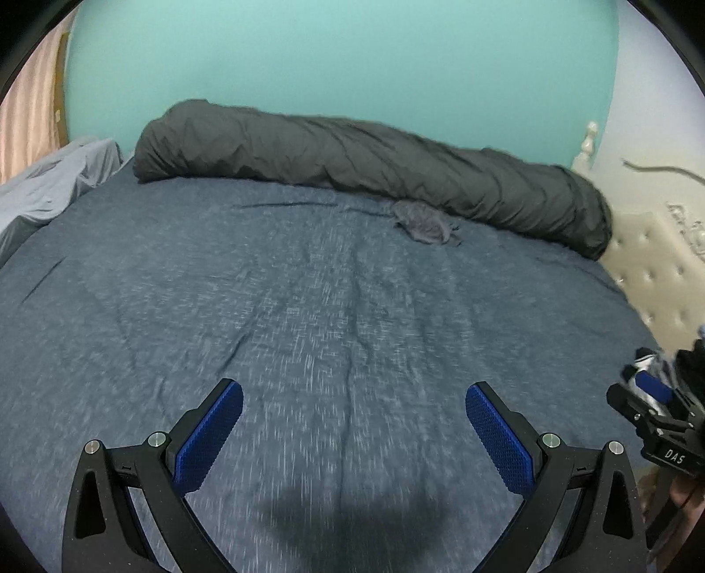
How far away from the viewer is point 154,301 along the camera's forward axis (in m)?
0.340

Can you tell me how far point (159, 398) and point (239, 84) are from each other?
3.528 ft

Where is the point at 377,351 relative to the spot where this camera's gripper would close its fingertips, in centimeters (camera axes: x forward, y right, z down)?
(23.2, 3.4, 3.4)

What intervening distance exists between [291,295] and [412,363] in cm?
20.5

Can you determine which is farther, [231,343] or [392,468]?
[231,343]

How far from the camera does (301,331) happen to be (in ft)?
1.190

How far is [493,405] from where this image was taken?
0.280 ft

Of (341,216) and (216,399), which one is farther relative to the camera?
(341,216)

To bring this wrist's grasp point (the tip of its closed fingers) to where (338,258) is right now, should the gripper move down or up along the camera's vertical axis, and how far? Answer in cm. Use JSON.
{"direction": "up", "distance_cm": 11.3}

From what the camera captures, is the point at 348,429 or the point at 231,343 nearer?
the point at 348,429

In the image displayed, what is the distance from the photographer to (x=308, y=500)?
20.8 centimetres

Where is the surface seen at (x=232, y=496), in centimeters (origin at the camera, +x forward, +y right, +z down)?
(19.3, -11.7, 19.0)

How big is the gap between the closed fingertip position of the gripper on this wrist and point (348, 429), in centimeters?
17.8

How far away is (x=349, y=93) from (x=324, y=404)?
989mm

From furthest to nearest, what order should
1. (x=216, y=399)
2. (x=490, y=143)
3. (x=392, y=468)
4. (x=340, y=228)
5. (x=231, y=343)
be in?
(x=490, y=143) → (x=340, y=228) → (x=231, y=343) → (x=392, y=468) → (x=216, y=399)

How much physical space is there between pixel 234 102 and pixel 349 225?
764 millimetres

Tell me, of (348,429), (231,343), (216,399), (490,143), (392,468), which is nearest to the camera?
(216,399)

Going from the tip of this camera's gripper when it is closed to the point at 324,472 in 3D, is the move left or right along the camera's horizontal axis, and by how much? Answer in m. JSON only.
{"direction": "left", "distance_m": 0.028}

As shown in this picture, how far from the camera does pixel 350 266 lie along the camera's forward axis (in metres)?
0.496

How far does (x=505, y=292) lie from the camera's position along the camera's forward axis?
53.1cm

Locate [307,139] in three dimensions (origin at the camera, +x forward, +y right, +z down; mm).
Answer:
(676, -132, -462)

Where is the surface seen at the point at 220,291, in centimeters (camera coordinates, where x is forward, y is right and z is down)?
(38.2, -20.4, -1.4)

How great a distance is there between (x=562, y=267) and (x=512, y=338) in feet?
1.587

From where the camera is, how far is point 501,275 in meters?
0.578

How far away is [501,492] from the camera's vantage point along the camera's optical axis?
22.8cm

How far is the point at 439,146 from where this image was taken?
30.15 inches

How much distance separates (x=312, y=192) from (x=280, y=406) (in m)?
0.577
